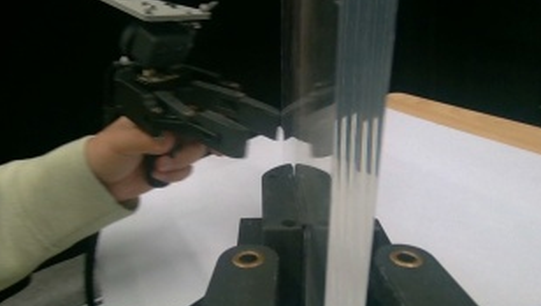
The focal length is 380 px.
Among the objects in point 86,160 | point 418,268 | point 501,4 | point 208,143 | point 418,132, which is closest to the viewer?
point 418,268

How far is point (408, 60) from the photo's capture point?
1.365 m

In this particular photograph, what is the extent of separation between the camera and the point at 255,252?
0.231 feet

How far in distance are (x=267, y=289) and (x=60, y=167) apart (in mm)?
346

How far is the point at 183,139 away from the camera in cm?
33.3

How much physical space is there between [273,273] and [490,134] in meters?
0.561

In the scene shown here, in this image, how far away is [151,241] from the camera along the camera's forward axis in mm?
442

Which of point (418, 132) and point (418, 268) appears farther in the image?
point (418, 132)

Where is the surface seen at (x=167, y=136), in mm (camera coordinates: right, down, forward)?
(-86, -14, 322)

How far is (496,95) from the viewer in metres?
1.460

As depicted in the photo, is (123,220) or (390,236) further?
(123,220)

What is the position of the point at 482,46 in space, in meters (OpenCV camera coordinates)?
(0.761, -0.381, 1.383)

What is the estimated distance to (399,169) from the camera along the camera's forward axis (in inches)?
18.70

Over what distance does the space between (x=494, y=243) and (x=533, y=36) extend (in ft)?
4.583

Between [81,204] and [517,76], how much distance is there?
62.64 inches

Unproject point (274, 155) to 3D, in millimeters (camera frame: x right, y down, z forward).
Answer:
(6, 4, 576)

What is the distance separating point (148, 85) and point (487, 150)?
16.16 inches

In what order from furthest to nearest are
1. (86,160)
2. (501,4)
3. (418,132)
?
1. (501,4)
2. (418,132)
3. (86,160)

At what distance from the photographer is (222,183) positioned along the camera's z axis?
1.740 ft

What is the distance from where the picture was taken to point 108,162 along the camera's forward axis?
0.344 meters

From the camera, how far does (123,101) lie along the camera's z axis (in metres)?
0.299

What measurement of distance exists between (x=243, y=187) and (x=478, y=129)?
1.146ft

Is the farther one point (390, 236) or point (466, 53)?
point (466, 53)
